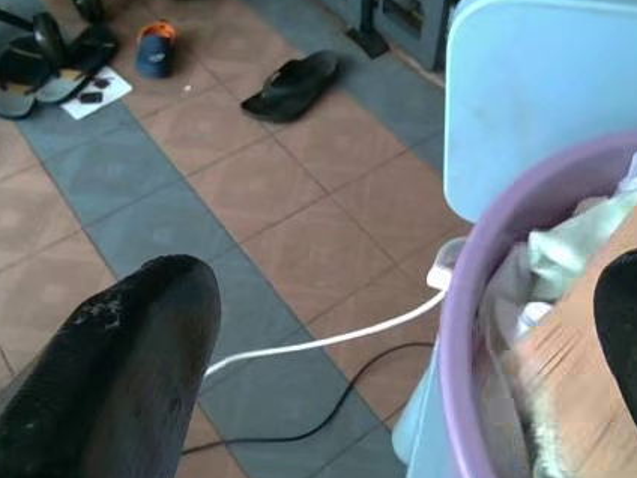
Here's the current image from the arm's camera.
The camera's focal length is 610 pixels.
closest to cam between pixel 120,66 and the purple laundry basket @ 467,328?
The purple laundry basket @ 467,328.
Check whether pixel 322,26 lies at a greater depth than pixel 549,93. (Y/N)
Y.
